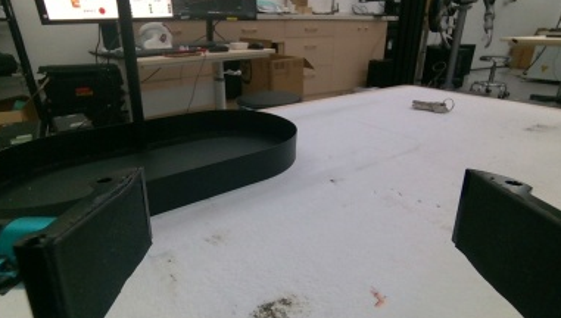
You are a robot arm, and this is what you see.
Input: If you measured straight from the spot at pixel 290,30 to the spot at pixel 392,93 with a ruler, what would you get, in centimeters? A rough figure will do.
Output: Straight line: 242 centimeters.
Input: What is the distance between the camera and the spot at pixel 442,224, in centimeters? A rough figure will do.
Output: Roughly 24 centimeters.
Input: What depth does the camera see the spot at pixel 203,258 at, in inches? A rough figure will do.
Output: It's about 8 inches away.
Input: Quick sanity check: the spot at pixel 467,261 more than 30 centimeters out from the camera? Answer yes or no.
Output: No.
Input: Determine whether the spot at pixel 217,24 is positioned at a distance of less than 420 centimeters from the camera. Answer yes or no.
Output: Yes.
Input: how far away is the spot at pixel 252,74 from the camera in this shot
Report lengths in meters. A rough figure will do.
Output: I'd say 2.54 meters.
